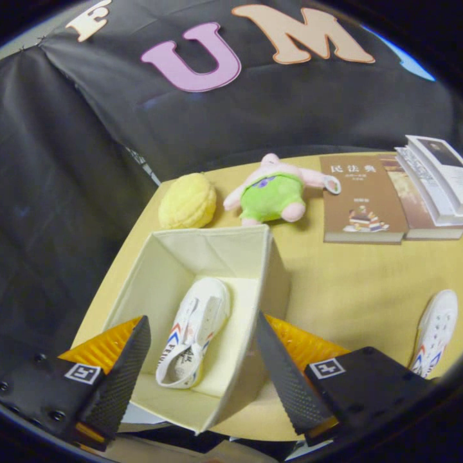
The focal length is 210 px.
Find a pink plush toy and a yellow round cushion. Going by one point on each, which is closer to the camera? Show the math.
Pink plush toy: pixel (274, 191), depth ≈ 37.1 cm
Yellow round cushion: pixel (186, 200), depth ≈ 50.7 cm
Depths: 37.1 < 50.7
Answer: pink plush toy
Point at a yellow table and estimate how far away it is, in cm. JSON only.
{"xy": [354, 289], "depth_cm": 27.7}
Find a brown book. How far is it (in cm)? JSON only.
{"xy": [362, 199], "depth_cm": 33.0}
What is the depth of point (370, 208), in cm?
30.9
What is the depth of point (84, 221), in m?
0.695
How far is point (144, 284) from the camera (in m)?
0.330
